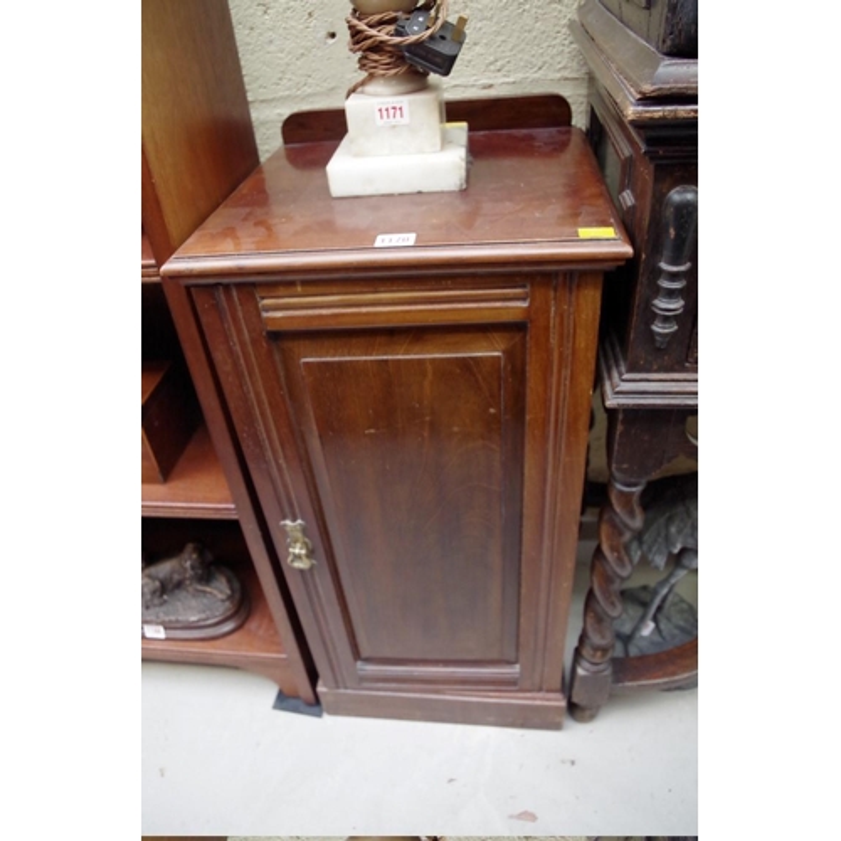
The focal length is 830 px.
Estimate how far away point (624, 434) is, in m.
0.872
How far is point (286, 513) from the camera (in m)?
0.981
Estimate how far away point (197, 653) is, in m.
1.195
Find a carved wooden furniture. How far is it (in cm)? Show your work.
Pixel: (416, 406)
Opposite edges: (436, 719), (451, 103)
Span in the image = √((451 - 436)² + (719 - 103)²) = 616 px
Real span ≈ 66.1 cm
Depth = focal length · real span / span in the image = 830 · 66.1 / 616 = 89.1 cm
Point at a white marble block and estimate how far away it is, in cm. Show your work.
Pixel: (402, 169)
Opposite edges: (328, 179), (466, 160)
Span in the image = √((466 - 328)² + (179 - 160)²) = 139 px
Real span ≈ 14.7 cm
Depth = focal length · real span / span in the image = 830 · 14.7 / 139 = 87.8 cm
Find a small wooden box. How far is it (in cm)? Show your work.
Pixel: (165, 417)
Opposite edges: (158, 483), (170, 362)
Span in the image = √((170 - 158)² + (483 - 362)²) = 122 px
Real span ≈ 16.0 cm
Depth = focal length · real span / span in the image = 830 · 16.0 / 122 = 108.9 cm
